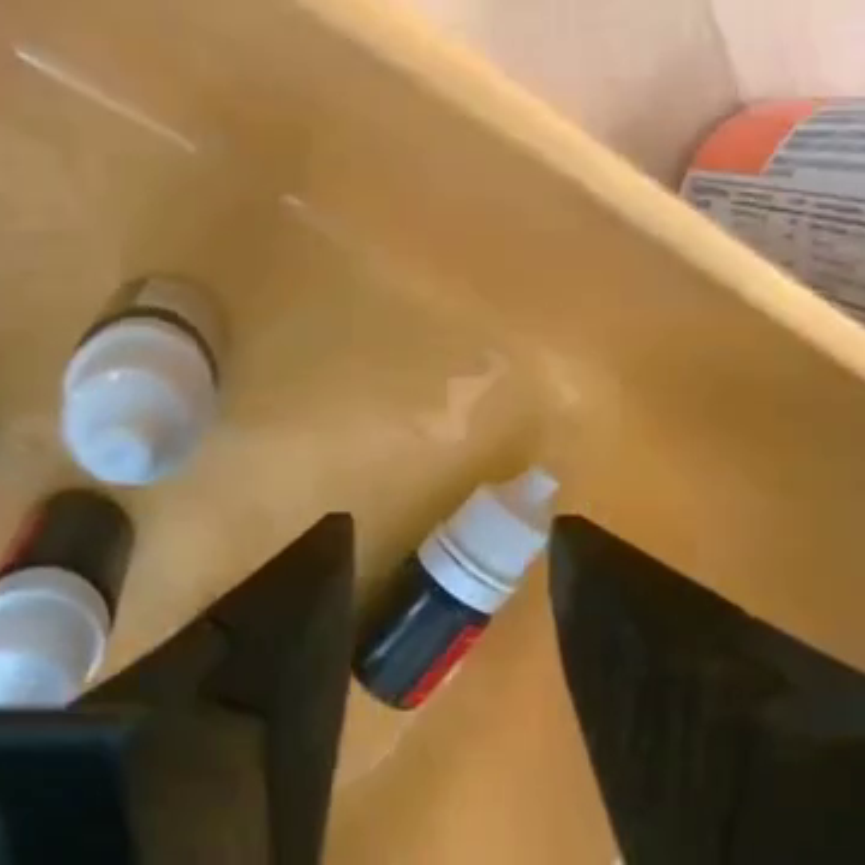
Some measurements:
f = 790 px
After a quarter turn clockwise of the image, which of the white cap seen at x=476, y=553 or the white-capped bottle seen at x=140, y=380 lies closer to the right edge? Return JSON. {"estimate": "the white-capped bottle"}
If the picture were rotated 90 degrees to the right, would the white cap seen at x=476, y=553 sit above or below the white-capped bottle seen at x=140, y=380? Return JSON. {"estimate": "below"}
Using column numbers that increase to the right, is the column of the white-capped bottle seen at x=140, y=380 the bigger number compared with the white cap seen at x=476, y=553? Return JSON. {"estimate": "no"}
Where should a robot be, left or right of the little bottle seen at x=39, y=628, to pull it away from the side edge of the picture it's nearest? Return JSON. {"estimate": "right"}
